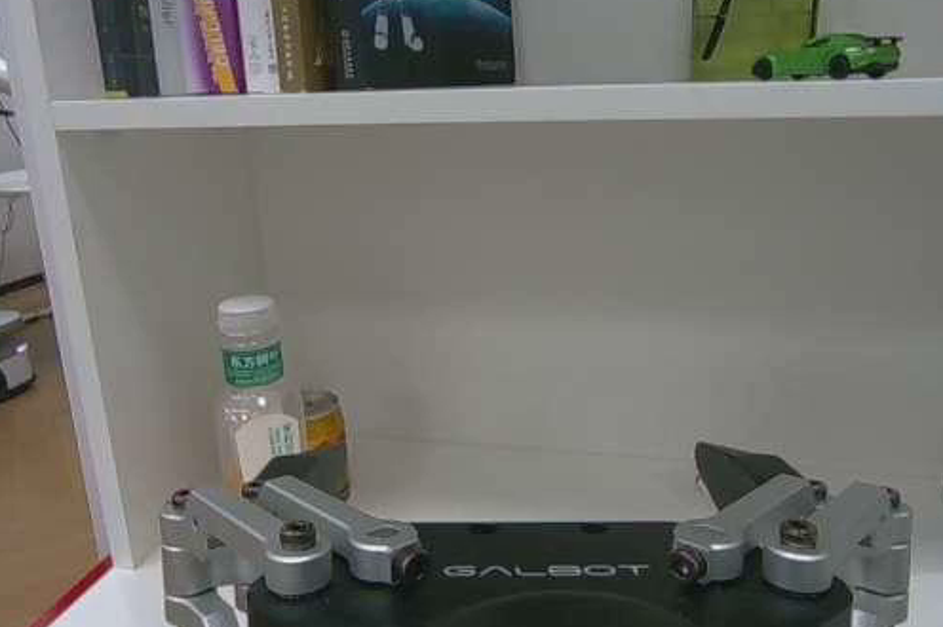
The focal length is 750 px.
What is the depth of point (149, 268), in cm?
56.5
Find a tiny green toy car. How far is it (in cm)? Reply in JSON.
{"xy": [827, 54], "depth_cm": 40.2}
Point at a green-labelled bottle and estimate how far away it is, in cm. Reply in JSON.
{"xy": [257, 399], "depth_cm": 52.4}
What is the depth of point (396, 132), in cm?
67.0
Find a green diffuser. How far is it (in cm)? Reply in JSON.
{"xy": [751, 6], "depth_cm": 55.1}
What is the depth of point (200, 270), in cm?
63.3
